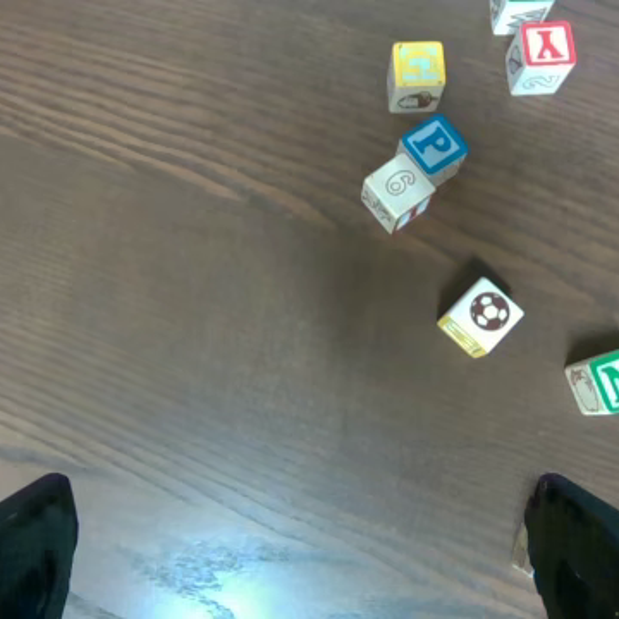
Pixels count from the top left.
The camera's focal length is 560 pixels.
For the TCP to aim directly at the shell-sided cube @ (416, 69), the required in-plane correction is 7.2cm right and 5.5cm up.
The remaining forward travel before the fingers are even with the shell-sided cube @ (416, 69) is 29.1cm.
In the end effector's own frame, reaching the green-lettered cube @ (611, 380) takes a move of 16.6cm right, 8.9cm down and 17.5cm forward.
